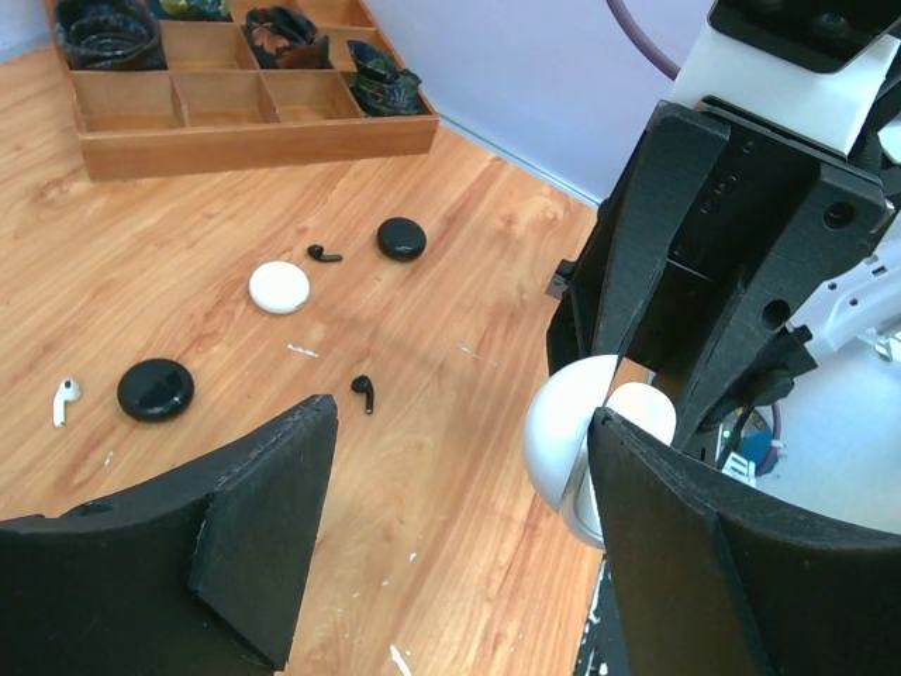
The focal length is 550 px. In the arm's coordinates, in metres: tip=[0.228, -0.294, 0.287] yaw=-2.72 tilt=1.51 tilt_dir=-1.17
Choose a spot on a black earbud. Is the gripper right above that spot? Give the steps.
Black earbud: pixel (361, 386)
Where the gripper would land: (348, 605)
Offset right in the image ≈ -0.013 m (measured parallel to the ground, though from here the point appears right of the landing spot)
Offset up in the image ≈ 0.161 m
Image right, in the arm's axes = (cos(yaw), sin(yaw)) = (cos(-2.72), sin(-2.72)) = (-0.912, -0.409)
Image up, in the arm's axes = (-sin(yaw), cos(yaw)) = (0.409, -0.912)
Move = offset right * image right + offset up * image up = -0.013 * (-0.912, -0.409) + 0.161 * (0.409, -0.912) = (0.078, -0.142) m
Goal = tip + move = (0.228, -0.294) + (0.078, -0.142) = (0.306, -0.436) m
Length of the move = sqrt(0.078^2 + (-0.142)^2) = 0.162 m
Lined up (within 0.02 m)? 0.162 >= 0.02, so no
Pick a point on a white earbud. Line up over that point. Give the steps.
White earbud: pixel (71, 390)
Where the gripper would land: (348, 605)
Offset right in the image ≈ -0.208 m
Offset up in the image ≈ 0.115 m
Image right, in the arm's axes = (cos(yaw), sin(yaw)) = (cos(-2.72), sin(-2.72)) = (-0.912, -0.409)
Image up, in the arm's axes = (-sin(yaw), cos(yaw)) = (0.409, -0.912)
Move = offset right * image right + offset up * image up = -0.208 * (-0.912, -0.409) + 0.115 * (0.409, -0.912) = (0.237, -0.020) m
Goal = tip + move = (0.228, -0.294) + (0.237, -0.020) = (0.465, -0.314) m
Length of the move = sqrt(0.237^2 + (-0.020)^2) = 0.238 m
Lined up before the move (within 0.02 m)? 0.238 >= 0.02, so no
